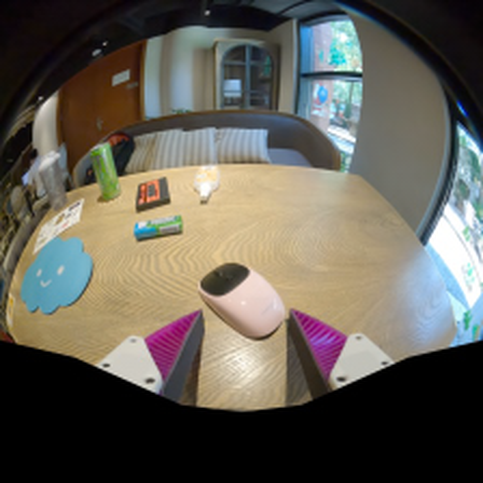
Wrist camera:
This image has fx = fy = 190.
1. What's the actual width across the mouse at pixel x=240, y=296? (Unit: meters) A rough figure will do.
0.06
2. How far from the camera would you say the mouse at pixel x=240, y=296 is? (Unit: meters) A rough figure will do.
0.19
